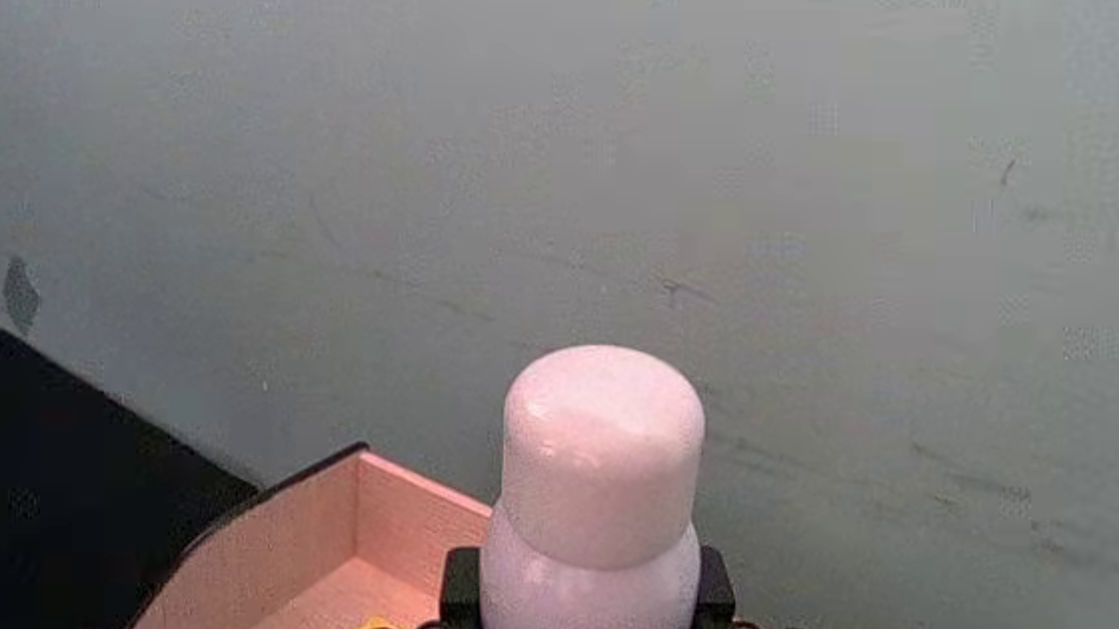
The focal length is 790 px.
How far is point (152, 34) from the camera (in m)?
0.489
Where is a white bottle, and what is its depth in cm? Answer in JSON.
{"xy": [588, 556], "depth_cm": 12.8}
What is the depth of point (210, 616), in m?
0.289
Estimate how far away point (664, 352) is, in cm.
34.1
